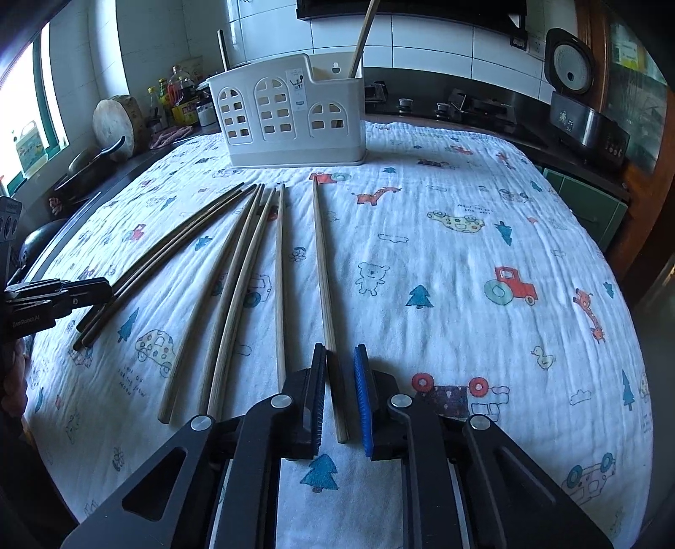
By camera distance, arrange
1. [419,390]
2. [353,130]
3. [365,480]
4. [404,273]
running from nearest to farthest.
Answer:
[365,480]
[419,390]
[404,273]
[353,130]

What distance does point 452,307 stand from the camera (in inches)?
5.68

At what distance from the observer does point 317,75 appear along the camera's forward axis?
24.6 centimetres

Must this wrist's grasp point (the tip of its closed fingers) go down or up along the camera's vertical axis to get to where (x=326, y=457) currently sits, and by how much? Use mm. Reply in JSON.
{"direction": "down", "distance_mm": 38}

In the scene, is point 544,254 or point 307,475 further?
point 544,254

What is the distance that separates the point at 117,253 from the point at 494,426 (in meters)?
0.352

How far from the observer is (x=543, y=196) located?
0.241 meters

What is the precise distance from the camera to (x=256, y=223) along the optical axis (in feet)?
0.693

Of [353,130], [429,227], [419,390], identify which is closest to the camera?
[419,390]

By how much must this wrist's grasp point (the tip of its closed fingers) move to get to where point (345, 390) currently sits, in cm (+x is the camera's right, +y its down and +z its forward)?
(0.3, 1.3, -1.1)

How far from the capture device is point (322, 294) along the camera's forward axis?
155 millimetres

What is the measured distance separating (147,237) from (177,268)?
95 millimetres

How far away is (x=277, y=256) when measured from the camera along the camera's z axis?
0.581 ft

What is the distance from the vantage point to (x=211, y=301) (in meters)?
0.161

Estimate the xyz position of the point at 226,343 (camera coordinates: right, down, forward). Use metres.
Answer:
(-0.062, 0.031, 0.135)

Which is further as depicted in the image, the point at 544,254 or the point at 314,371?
the point at 544,254

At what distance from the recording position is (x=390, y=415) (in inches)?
2.96

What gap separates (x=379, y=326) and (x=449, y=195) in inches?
6.61

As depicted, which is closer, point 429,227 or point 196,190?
point 429,227

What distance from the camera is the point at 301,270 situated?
6.77 inches

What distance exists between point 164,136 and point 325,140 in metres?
0.772

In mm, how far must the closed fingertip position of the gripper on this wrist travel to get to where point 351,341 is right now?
12

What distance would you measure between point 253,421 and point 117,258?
0.898ft

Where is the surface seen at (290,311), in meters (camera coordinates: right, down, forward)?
(-0.027, 0.014, 0.151)

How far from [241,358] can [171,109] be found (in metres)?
1.108

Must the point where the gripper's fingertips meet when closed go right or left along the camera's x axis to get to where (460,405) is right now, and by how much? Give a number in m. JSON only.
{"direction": "right", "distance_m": 0.059}

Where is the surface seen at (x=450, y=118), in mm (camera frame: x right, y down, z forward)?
(314, -465, 554)
